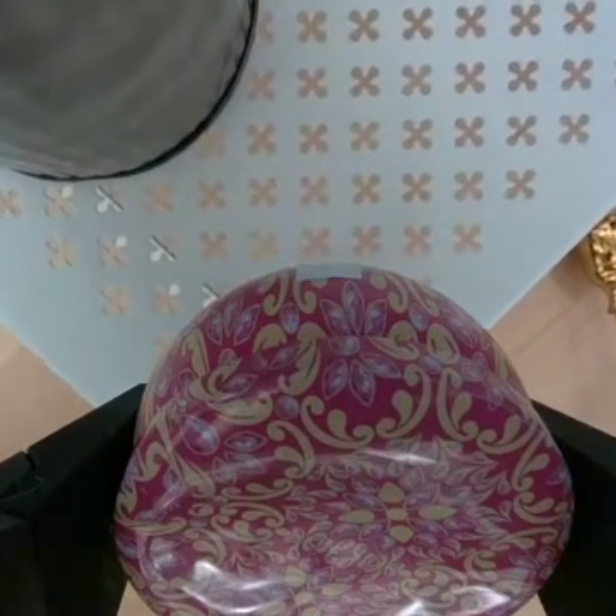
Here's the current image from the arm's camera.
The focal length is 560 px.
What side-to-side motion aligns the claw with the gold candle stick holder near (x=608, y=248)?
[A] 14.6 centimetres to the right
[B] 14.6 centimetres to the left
[A]
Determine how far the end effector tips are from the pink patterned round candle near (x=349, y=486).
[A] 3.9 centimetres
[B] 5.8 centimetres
[A]
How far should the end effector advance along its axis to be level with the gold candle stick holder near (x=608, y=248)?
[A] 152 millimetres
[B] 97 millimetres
[A]
